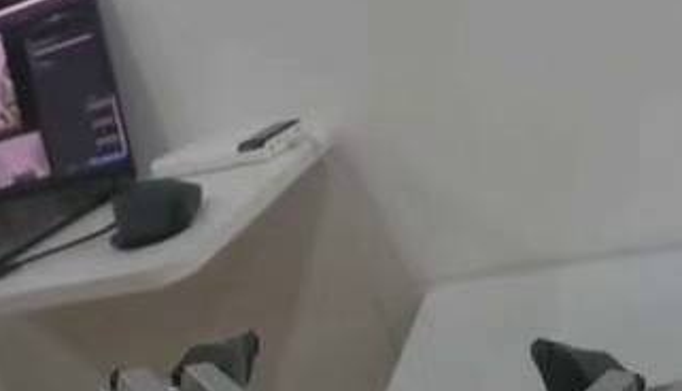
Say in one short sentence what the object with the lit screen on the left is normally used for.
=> It is used for displaying pictures, text and other computer content.
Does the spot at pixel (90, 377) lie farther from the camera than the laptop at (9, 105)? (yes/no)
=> yes
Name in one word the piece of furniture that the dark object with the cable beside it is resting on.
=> desk
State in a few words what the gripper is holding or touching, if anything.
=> nothing
